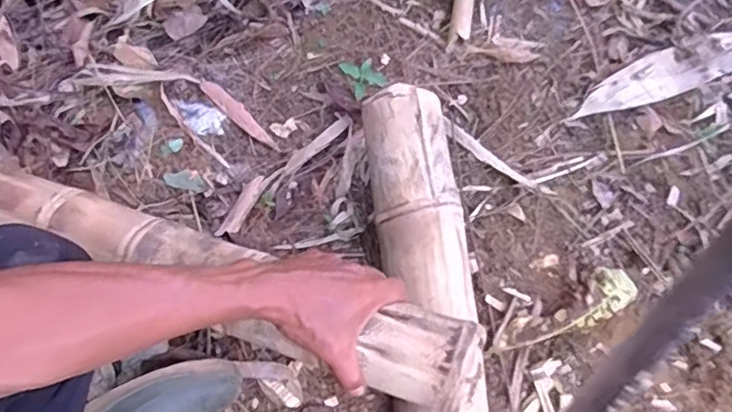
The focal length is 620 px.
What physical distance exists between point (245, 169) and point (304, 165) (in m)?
0.073

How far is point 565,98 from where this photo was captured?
2.629 feet

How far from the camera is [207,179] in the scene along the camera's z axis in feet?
2.280

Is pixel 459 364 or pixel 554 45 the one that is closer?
pixel 459 364

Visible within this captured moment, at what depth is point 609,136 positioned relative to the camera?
782mm

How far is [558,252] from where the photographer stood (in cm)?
69.8

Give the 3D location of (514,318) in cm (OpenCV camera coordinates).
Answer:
(14.8, 11.4, 64.2)

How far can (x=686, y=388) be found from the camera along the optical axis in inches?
24.49

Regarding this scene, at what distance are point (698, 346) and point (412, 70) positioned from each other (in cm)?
44.2

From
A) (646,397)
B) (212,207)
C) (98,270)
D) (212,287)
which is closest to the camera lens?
(98,270)

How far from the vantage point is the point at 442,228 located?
1.985 ft

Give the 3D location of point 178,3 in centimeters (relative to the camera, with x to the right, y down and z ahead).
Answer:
(-29.0, -31.2, 93.2)

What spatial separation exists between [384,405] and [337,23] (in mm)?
509

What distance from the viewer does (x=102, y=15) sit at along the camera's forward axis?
0.903 metres

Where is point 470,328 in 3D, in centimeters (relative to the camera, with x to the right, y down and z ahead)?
(8.2, 9.8, 50.5)

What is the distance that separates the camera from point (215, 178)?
70.3 centimetres

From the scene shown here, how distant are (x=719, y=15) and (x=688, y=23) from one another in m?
0.084

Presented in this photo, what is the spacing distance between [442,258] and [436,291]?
0.032m

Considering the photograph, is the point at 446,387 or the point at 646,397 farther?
the point at 646,397

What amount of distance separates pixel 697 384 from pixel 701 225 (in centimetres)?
18.5

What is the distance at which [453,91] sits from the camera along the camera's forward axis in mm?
790

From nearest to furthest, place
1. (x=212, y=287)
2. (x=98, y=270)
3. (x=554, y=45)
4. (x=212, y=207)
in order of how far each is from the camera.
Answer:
(x=98, y=270) < (x=212, y=287) < (x=212, y=207) < (x=554, y=45)

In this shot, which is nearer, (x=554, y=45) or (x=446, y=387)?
(x=446, y=387)
